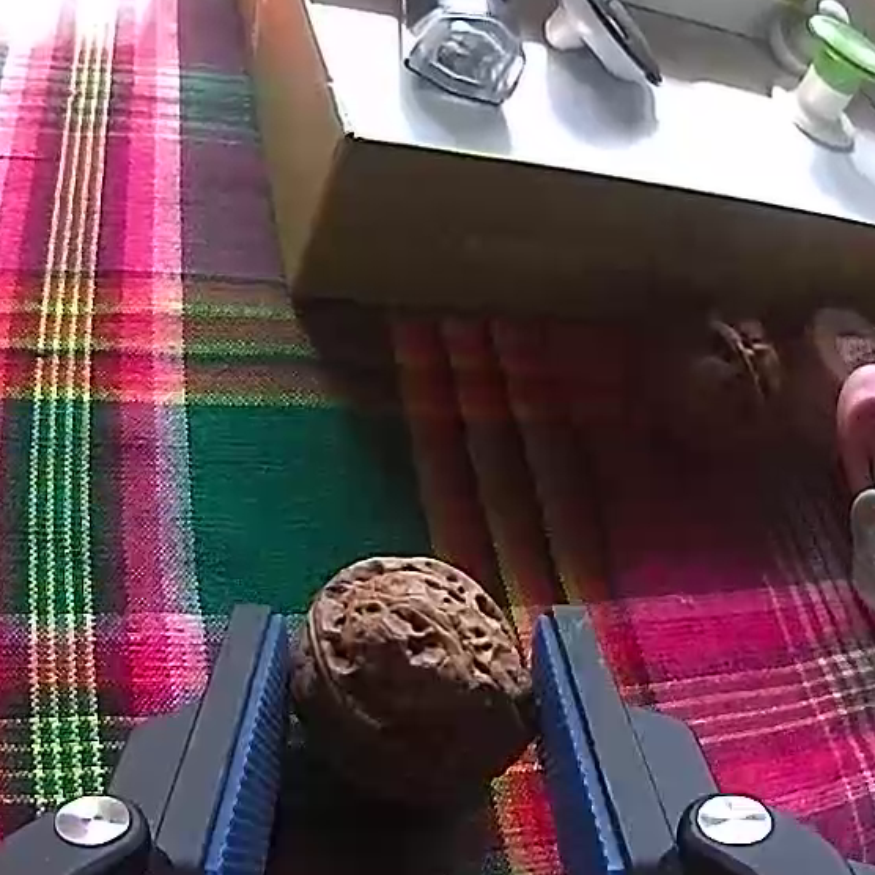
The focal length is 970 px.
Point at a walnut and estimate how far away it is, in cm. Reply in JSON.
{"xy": [409, 680], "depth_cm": 10.5}
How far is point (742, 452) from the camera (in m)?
0.184
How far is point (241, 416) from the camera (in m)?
0.153
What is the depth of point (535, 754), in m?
0.131
